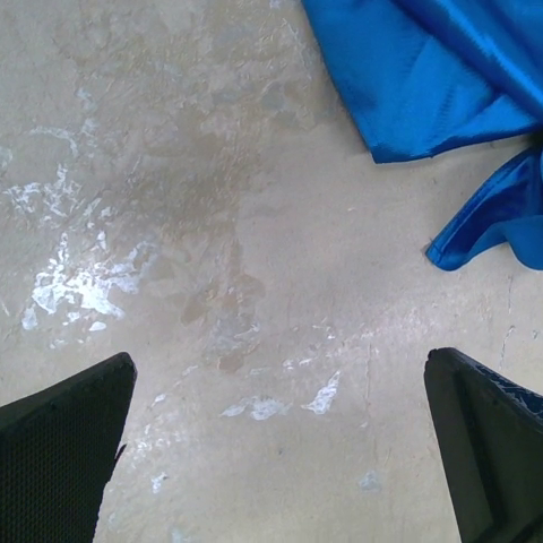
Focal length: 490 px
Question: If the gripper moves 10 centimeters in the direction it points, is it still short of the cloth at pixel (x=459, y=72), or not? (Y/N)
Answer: Y

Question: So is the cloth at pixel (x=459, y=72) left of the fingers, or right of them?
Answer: I'd say right.

